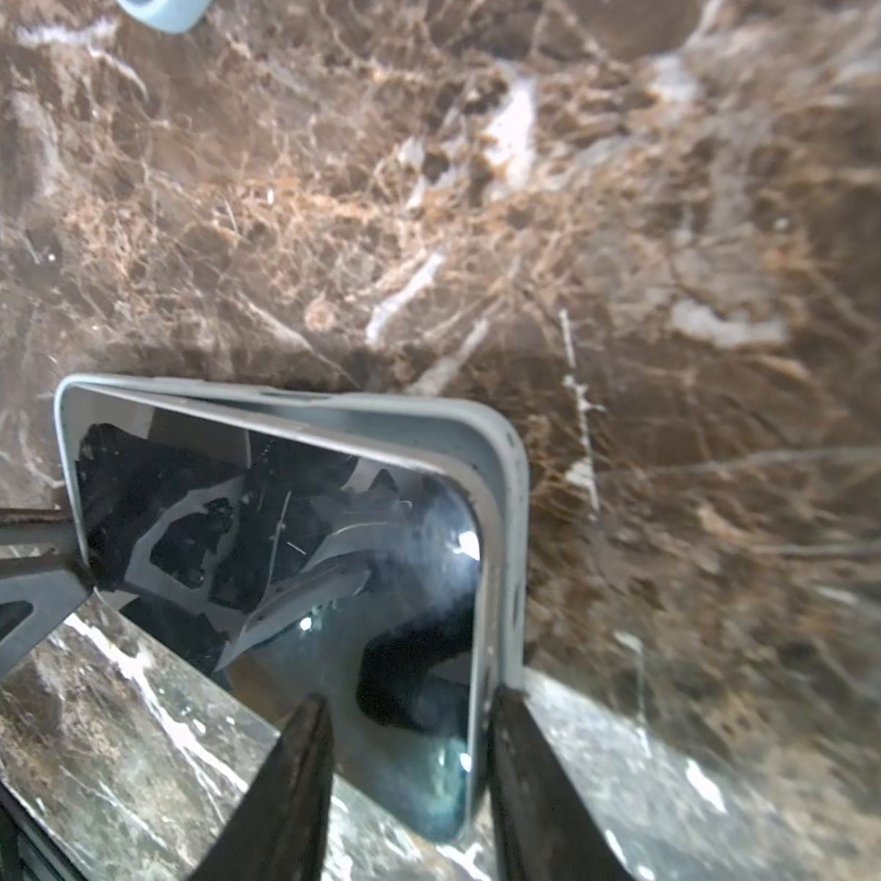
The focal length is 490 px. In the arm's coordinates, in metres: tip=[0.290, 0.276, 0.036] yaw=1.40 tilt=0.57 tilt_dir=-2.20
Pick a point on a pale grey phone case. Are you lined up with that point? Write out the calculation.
Pale grey phone case: pixel (507, 487)
Where the gripper would land: (407, 715)
Error right in the image ≈ 0.014 m
Error up in the image ≈ 0.042 m
Image right, in the arm's axes = (cos(yaw), sin(yaw)) = (cos(1.40), sin(1.40)) = (0.170, 0.985)
Image up, in the arm's axes = (-sin(yaw), cos(yaw)) = (-0.985, 0.170)
Move = error right × image right + error up × image up = 0.014 × (0.170, 0.985) + 0.042 × (-0.985, 0.170) = (-0.039, 0.021) m
Target = tip + move = (0.290, 0.276) + (-0.039, 0.021) = (0.251, 0.297) m
Length of the move = √((-0.039)² + 0.021²) = 0.044 m
Lined up (within 0.02 m)? 0.044 ≥ 0.02, so no
